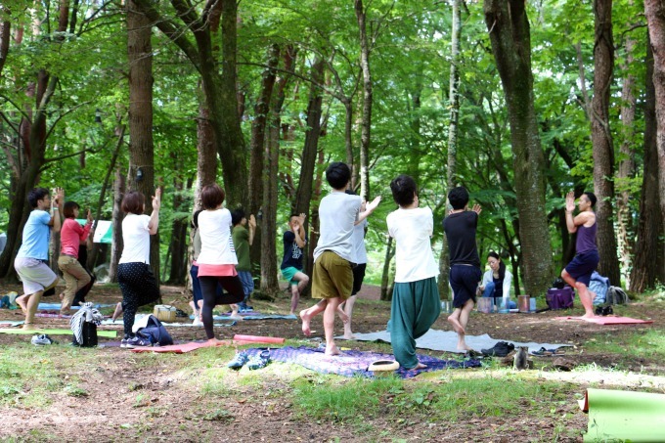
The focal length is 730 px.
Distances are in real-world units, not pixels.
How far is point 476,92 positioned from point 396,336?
16817 mm

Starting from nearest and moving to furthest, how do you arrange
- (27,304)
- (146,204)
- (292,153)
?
(27,304) → (146,204) → (292,153)

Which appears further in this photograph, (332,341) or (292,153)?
(292,153)

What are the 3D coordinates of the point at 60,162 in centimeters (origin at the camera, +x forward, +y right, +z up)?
(2444, -908, 196)

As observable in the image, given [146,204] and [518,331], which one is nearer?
[518,331]

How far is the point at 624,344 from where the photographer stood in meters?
8.20

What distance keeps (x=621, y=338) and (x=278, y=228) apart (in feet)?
86.8

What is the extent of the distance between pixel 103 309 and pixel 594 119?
11050mm

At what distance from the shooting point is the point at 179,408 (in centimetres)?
563

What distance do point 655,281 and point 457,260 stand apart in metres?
10.5

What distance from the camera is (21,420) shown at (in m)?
5.13

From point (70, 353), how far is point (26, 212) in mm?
12302

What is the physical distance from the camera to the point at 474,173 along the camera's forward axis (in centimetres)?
2538

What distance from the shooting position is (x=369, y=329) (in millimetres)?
10180

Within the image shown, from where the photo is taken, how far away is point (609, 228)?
15.9 metres

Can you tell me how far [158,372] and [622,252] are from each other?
47.7ft

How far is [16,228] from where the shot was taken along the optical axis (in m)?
18.7

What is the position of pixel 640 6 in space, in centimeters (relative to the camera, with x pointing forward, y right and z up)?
(1677, 704, 492)

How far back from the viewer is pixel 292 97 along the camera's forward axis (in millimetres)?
24922

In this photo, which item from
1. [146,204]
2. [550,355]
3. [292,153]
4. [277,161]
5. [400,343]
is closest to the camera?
[400,343]

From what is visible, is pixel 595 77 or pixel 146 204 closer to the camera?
pixel 146 204

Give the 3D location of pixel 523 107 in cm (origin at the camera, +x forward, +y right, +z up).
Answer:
(1442, 376, 225)

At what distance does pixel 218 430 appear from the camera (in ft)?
16.7
